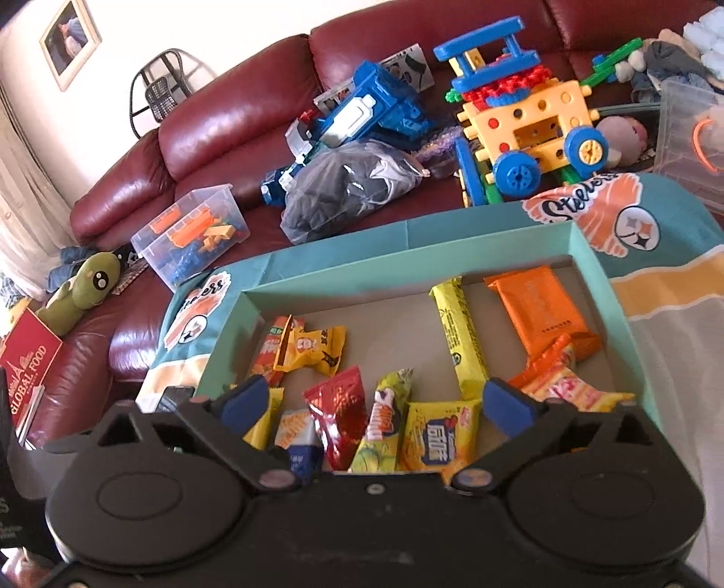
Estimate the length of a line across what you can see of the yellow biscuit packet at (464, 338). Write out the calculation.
Physical size ≈ 2.5 cm
Opposite edges: (447, 344), (476, 335)
Size in the image = sqrt((476 - 447)^2 + (344 - 335)^2) = 30 px
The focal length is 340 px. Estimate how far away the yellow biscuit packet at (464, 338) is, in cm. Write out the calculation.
Distance from the camera = focal length * physical size / size in the image = 340 * 2.5 / 30 = 28.3 cm
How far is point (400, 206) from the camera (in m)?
0.59
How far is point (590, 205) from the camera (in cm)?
33.7
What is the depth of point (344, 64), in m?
0.78
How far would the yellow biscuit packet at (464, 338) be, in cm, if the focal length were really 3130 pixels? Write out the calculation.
Distance from the camera = focal length * physical size / size in the image = 3130 * 2.5 / 30 = 260.8 cm
